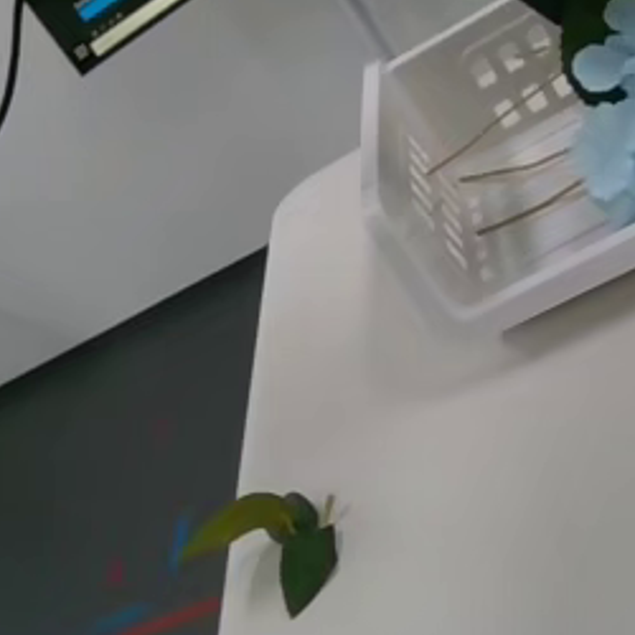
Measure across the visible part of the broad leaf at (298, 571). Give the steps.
Real span: about 2.9 cm
Edges: (280, 571), (331, 571)
Span in the image = 331 - 280 = 51 px
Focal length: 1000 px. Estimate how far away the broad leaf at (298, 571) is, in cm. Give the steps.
Depth = focal length * real span / span in the image = 1000 * 2.9 / 51 = 56.9 cm
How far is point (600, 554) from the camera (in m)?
0.469
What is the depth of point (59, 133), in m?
2.574
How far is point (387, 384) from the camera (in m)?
0.670
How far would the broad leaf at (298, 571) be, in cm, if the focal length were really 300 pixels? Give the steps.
Depth = focal length * real span / span in the image = 300 * 2.9 / 51 = 17.1 cm
